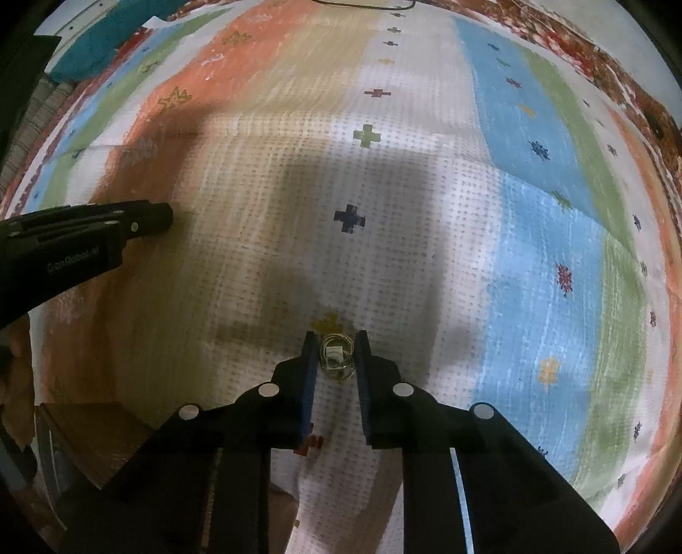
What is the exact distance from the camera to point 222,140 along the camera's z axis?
0.497 ft

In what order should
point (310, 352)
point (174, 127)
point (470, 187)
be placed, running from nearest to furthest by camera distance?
point (310, 352) → point (470, 187) → point (174, 127)

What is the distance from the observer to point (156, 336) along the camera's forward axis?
121 millimetres

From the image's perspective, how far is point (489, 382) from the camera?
112mm

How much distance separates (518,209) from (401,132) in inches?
3.42

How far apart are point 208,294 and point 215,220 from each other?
1.71 inches

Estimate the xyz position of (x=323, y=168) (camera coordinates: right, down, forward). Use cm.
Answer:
(-1.0, -6.4, 14.2)

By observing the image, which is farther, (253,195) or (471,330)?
(253,195)

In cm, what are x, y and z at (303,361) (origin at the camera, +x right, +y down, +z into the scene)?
(-1.4, 3.1, 9.6)

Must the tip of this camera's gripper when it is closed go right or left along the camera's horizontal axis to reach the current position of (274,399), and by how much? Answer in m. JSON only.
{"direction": "left", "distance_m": 0.022}

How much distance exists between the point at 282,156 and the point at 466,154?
116 millimetres

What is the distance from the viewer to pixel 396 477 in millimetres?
99

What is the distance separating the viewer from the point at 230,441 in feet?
0.181

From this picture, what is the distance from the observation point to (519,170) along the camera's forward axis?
14.1 centimetres

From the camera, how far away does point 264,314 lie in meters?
0.125

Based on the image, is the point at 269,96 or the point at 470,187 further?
the point at 269,96

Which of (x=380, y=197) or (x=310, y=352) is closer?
(x=310, y=352)

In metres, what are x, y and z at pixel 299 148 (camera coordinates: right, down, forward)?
(-0.025, -0.081, 0.146)

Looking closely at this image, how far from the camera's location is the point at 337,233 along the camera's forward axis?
0.437ft

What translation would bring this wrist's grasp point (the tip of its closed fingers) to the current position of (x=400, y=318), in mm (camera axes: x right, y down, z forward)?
(27, -18, -8)

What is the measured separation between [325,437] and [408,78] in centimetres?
25.8

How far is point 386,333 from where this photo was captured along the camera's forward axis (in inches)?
4.73

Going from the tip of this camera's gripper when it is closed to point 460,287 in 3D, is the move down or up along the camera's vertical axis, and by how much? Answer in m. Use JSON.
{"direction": "up", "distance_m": 0.032}

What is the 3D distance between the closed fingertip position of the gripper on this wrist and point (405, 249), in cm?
6.0

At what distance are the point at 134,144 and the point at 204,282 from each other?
0.540ft

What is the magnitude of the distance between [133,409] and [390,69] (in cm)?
31.8

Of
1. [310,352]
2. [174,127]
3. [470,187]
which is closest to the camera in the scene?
[310,352]
